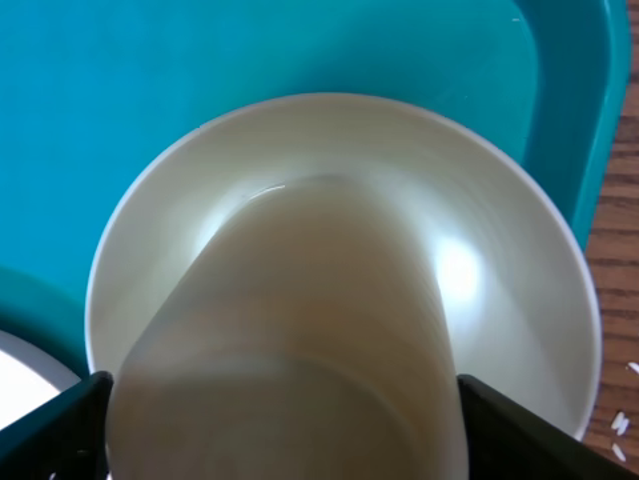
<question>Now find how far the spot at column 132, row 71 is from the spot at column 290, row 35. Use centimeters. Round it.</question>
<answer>6 centimeters</answer>
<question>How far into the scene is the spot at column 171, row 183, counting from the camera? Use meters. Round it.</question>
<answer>0.10 meters</answer>
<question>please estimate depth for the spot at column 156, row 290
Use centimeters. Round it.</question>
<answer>11 centimeters</answer>
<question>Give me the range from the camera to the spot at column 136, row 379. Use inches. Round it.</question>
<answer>3 inches</answer>
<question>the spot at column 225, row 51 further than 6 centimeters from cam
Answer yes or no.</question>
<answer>yes</answer>
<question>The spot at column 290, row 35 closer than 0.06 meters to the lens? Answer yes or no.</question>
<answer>no</answer>
